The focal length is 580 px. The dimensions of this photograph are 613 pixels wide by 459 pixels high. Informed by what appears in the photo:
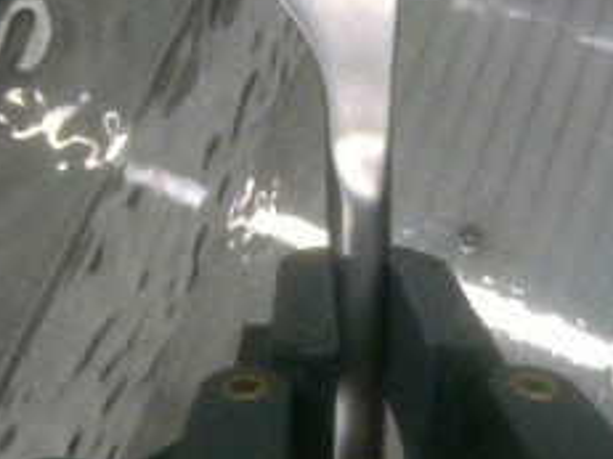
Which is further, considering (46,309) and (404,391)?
(46,309)

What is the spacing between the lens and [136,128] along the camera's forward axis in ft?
0.39

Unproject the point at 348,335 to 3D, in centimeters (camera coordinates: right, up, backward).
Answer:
(0.6, -1.6, -8.8)

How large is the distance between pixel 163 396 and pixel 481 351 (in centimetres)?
12.9

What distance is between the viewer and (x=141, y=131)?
122 mm

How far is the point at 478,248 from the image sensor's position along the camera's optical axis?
0.588 feet

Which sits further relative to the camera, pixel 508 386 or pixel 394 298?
pixel 394 298

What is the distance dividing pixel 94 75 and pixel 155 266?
0.199 ft

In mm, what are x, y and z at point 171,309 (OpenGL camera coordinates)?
(-40, -24, -170)

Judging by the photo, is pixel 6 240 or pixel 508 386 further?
pixel 6 240

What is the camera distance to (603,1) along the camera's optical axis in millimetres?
197

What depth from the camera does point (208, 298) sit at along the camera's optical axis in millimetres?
182

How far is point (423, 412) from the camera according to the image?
7.2 centimetres

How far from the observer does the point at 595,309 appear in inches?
6.75

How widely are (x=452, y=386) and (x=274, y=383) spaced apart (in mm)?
22

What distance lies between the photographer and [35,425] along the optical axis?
0.399 ft

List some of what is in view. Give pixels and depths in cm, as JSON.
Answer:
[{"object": "flat silver metal knife", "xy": [348, 96], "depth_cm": 9.1}]

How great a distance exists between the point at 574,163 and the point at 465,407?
0.14 meters
